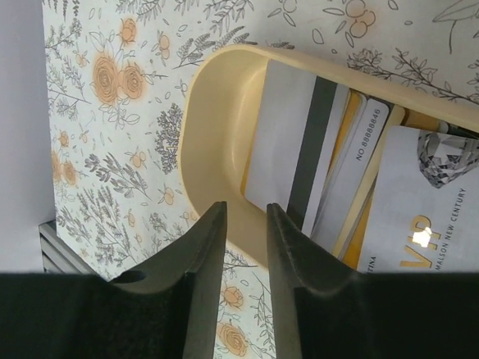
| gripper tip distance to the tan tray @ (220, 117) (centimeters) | 7.5 |
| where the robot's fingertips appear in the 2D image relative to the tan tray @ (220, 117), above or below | below |
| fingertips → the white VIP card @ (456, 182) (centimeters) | 8.4 |
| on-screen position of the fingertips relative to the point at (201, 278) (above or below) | above |
